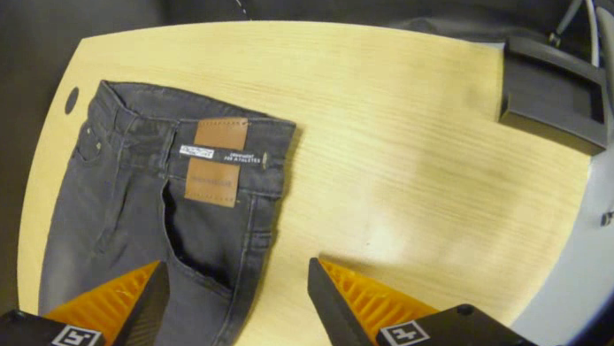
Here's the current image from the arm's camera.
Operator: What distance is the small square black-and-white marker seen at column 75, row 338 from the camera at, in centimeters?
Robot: Approximately 5.0 cm.
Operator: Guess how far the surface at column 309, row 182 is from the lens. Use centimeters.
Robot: I'd say 18.5 cm.
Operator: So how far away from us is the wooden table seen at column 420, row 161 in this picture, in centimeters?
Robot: Somewhere near 16.5 cm.
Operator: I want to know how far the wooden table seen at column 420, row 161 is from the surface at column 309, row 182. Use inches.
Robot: Approximately 2.9 in.
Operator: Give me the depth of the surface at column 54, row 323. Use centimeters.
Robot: It's roughly 5.1 cm from the lens.
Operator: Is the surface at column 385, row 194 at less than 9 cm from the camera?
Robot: No
